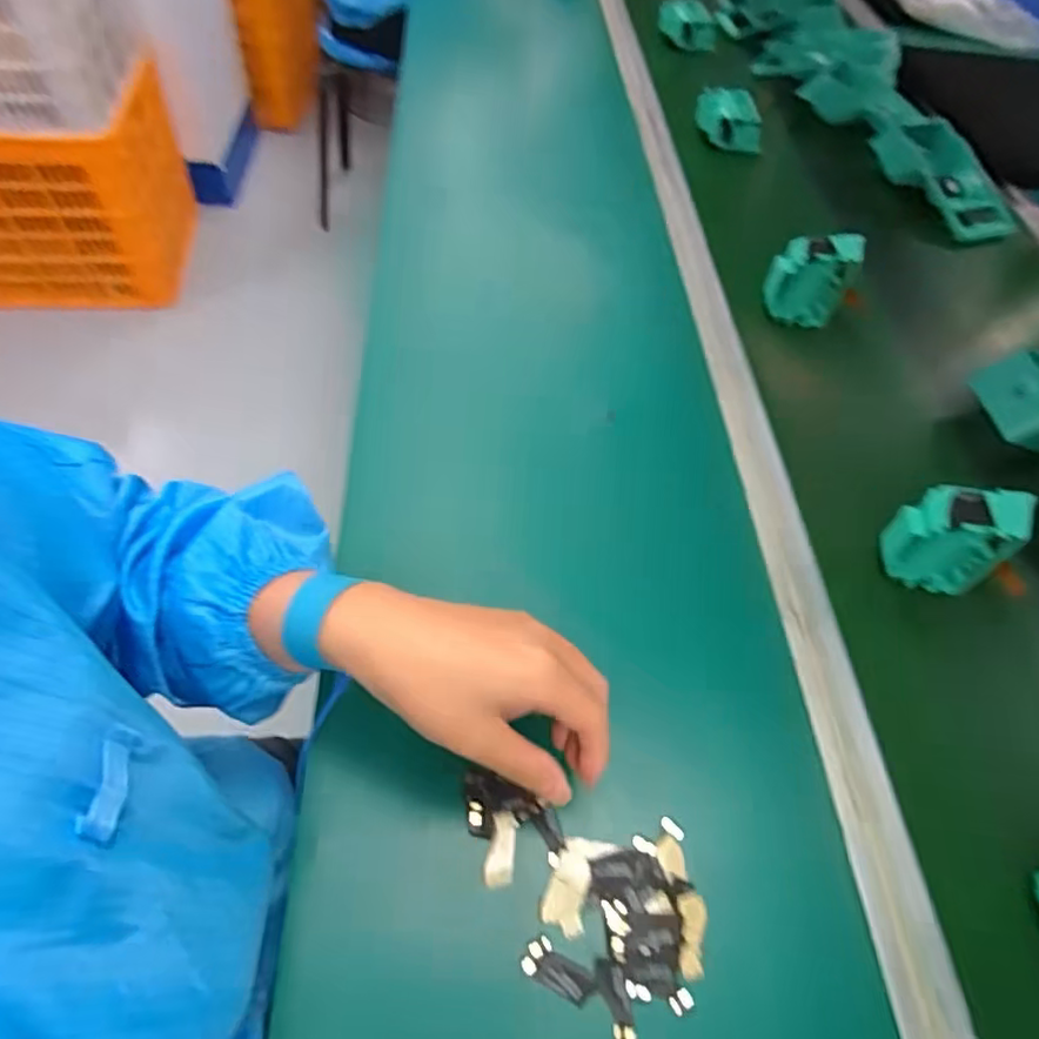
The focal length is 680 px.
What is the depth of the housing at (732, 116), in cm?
84.0
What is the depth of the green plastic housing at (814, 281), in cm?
63.7
